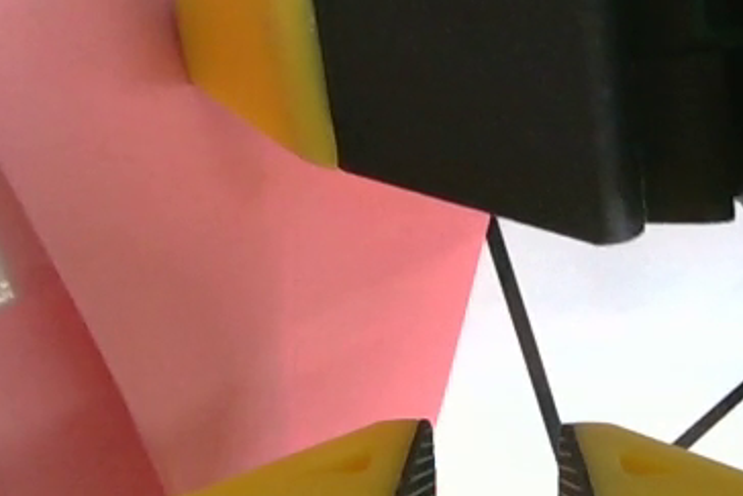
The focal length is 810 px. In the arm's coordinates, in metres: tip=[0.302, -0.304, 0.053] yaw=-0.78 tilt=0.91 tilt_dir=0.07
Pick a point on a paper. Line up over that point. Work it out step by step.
Paper: pixel (270, 303)
Spot straight below the gripper: (315, 418)
Gap right in the picture ≈ -0.009 m
Gap up in the picture ≈ 0.018 m
Picture right, in the arm's axes = (cos(yaw), sin(yaw)) = (cos(-0.78), sin(-0.78)) = (0.711, -0.703)
Picture up, in the arm's axes = (-sin(yaw), cos(yaw)) = (0.703, 0.711)
Move = gap right · picture right + gap up · picture up = -0.009 · (0.711, -0.703) + 0.018 · (0.703, 0.711) = (0.006, 0.019) m
New position = tip + move = (0.302, -0.304) + (0.006, 0.019) = (0.308, -0.285) m
Length of the move = √(0.006² + 0.019²) = 0.01992 m
Lined up to begin with (within 0.02 m)? 0.01992 < 0.02, so yes
